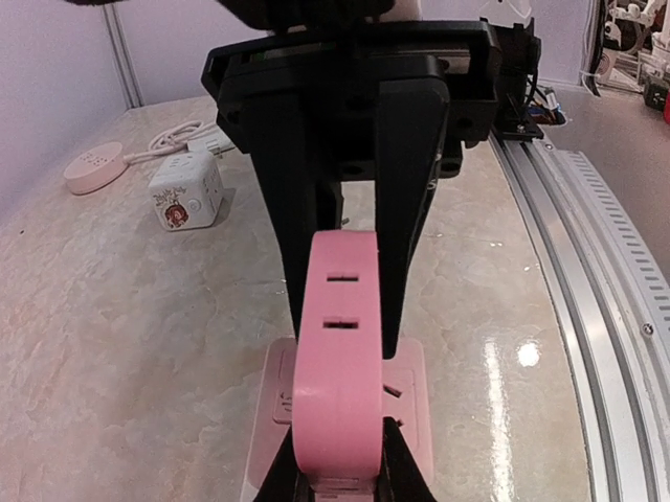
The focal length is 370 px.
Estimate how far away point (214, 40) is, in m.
0.67
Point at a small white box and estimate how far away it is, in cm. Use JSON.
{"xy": [186, 187], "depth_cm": 31.1}
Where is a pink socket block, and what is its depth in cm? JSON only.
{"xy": [338, 423], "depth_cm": 6.0}
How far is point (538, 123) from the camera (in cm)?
45.6
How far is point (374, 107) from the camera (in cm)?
10.7
